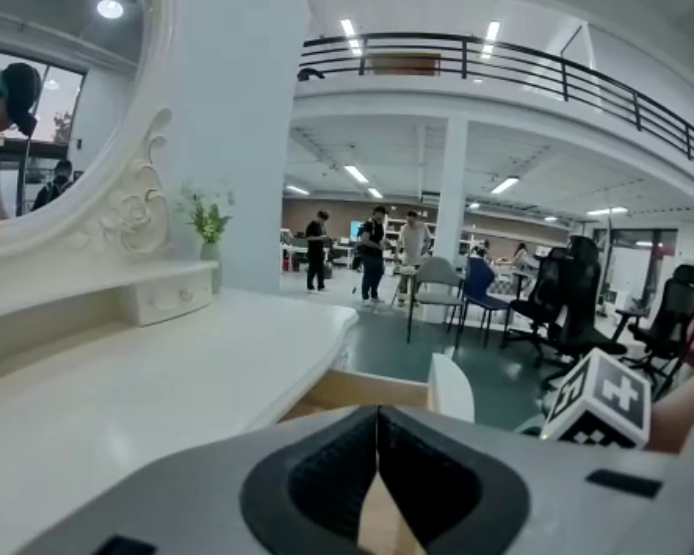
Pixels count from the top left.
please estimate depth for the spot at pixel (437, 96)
Roughly 2218 mm
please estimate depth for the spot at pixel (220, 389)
Roughly 236 mm
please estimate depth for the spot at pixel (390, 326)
Roughly 2535 mm
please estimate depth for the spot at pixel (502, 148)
Roughly 2772 mm
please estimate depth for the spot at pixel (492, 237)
Roughly 3907 mm
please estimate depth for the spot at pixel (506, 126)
Roughly 2090 mm
